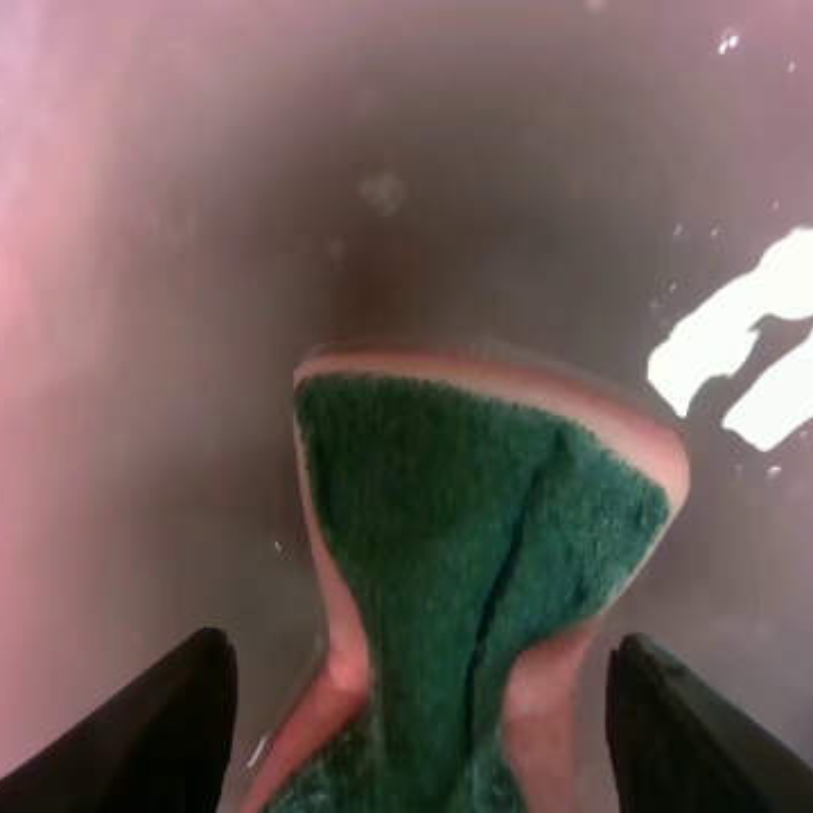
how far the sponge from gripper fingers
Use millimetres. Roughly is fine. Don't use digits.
Twenty-three millimetres
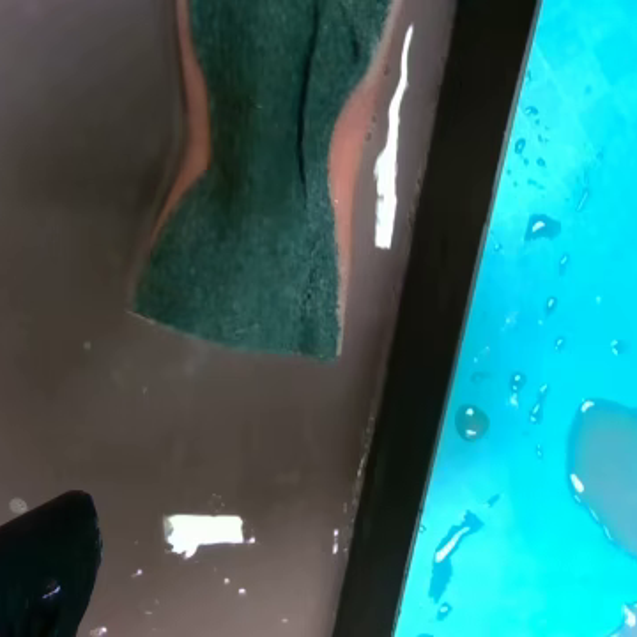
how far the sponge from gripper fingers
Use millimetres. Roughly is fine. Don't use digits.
Sixty-four millimetres
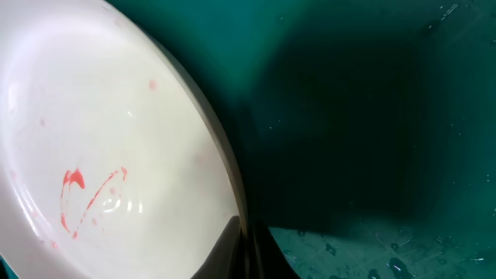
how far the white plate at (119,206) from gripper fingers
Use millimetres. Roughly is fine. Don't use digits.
Sixty-five millimetres
